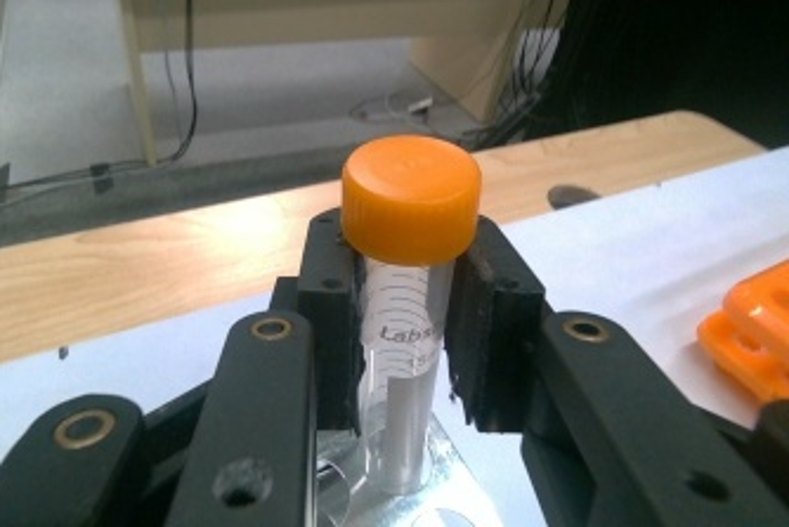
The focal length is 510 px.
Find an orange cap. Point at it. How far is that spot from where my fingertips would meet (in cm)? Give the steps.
Where the fingertips would meet: pixel (389, 252), depth ≈ 11.2 cm
Orange cap: pixel (409, 176), depth ≈ 8.7 cm
Forward = object depth − fingertip depth = 8.7 − 11.2 = -2.5 cm
Right of the fingertips ≈ 0.1 cm
Down from the fingertips ≈ -1.3 cm
Straight-line distance = √(forward² + right² + down²) = √((-2.5)² + 0.1² + (-1.3)²) = 2.8 cm
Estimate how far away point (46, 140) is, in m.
1.547
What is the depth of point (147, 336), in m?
0.235
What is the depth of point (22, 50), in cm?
201.5
